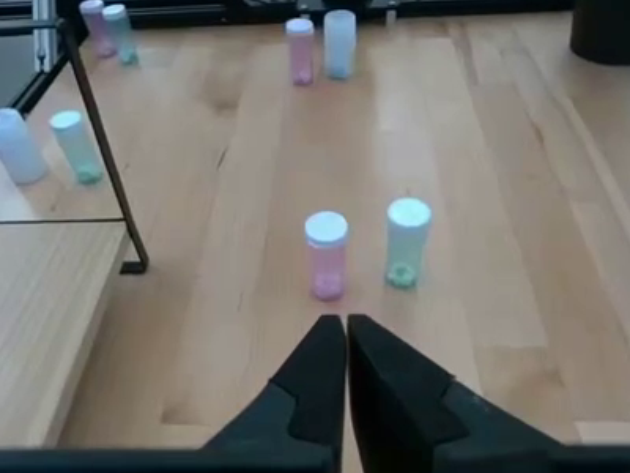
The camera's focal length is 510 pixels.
### Ignoring left-right and up-down, how far ahead of the fingers along the tool axis is the pink white-capped medicine bottle at x=325, y=227? (Unit: cm) Number only.
20.5

